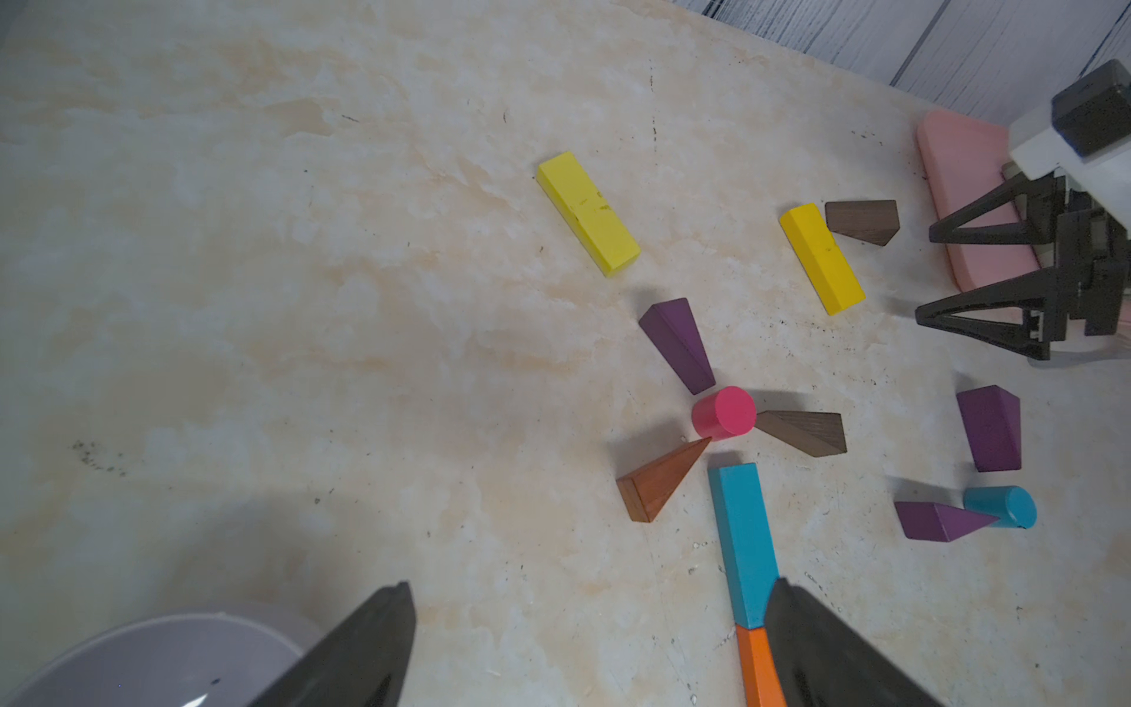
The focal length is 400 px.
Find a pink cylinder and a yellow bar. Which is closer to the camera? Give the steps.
Pink cylinder: at (724, 416), depth ≈ 24.9 cm
Yellow bar: at (571, 190), depth ≈ 28.2 cm
Depths: 24.9 < 28.2
Answer: pink cylinder
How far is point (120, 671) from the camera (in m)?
0.145
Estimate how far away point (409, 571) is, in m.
0.210
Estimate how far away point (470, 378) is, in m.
0.244
